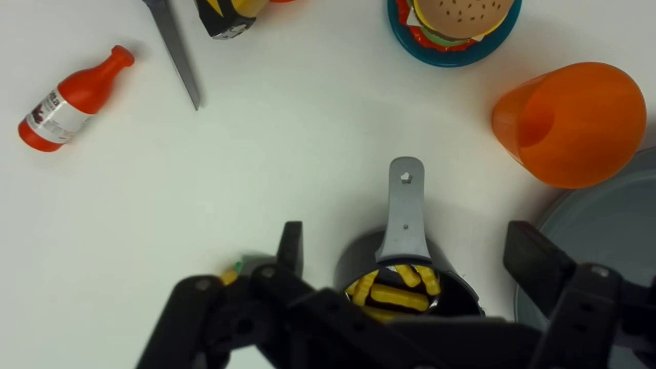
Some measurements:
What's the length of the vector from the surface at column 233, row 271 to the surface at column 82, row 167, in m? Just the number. 0.17
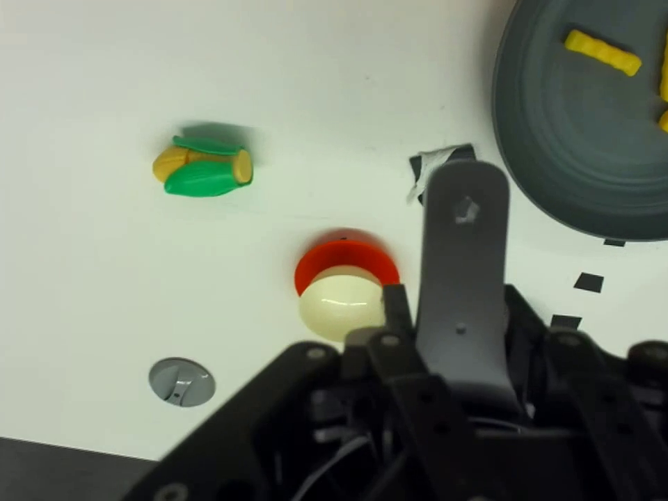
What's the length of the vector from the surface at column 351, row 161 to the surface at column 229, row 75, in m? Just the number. 0.11
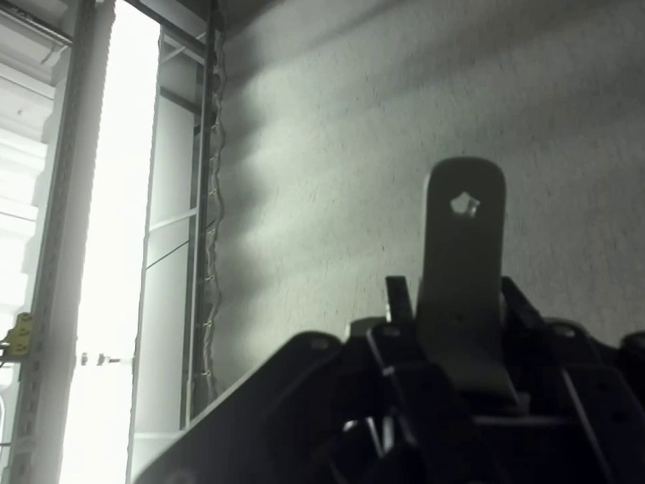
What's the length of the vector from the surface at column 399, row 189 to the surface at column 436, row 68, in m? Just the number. 0.35
